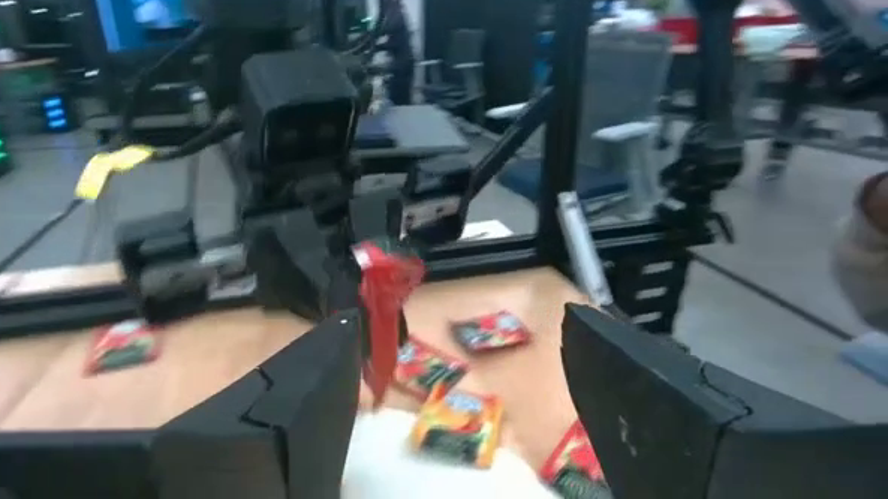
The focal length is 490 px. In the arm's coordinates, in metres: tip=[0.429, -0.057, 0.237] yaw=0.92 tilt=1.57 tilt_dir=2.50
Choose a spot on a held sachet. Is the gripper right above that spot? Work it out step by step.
Held sachet: pixel (381, 312)
Where the gripper would land: below the picture
Offset right in the picture: about -0.023 m
Offset up in the picture: about 0.064 m
Picture right, in the arm's axes = (cos(yaw), sin(yaw)) = (cos(0.92), sin(0.92)) = (0.606, 0.796)
Picture up, in the arm's axes = (-sin(yaw), cos(yaw)) = (-0.796, 0.606)
Move = offset right * picture right + offset up * picture up = -0.023 * (0.606, 0.796) + 0.064 * (-0.796, 0.606) = (-0.065, 0.020) m
Goal = tip + move = (0.429, -0.057) + (-0.065, 0.020) = (0.364, -0.037) m
Length of the move = sqrt((-0.065)^2 + 0.020^2) = 0.068 m
Lined up (within 0.02 m)? 0.068 >= 0.02, so no
